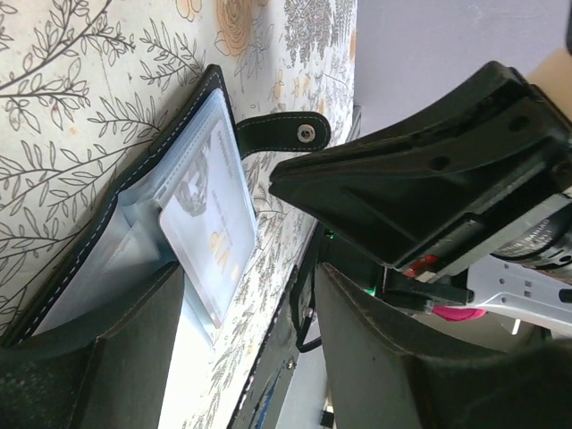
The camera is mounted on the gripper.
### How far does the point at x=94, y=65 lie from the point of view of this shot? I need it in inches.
Approximately 4.2 inches

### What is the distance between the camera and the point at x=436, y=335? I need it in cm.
Approximately 8.2 centimetres

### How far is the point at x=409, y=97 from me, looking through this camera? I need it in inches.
Approximately 25.0 inches

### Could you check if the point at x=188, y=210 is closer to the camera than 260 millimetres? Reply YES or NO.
YES

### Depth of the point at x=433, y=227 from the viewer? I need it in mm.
Approximately 197 millimetres

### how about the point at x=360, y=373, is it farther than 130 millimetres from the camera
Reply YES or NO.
NO

